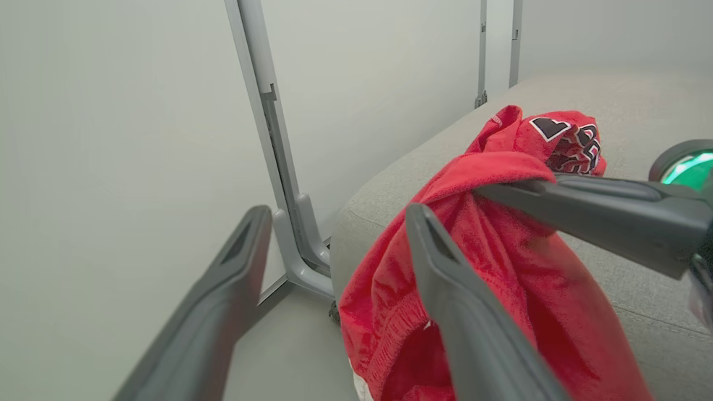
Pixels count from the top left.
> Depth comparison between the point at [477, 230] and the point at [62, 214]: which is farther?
When the point at [477, 230] and the point at [62, 214] are compared by camera distance, the farther is the point at [62, 214].
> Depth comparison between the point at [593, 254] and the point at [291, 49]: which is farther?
When the point at [593, 254] and the point at [291, 49] are compared by camera distance, the farther is the point at [291, 49].
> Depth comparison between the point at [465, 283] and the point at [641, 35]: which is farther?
When the point at [465, 283] and the point at [641, 35] are compared by camera distance, the farther is the point at [641, 35].
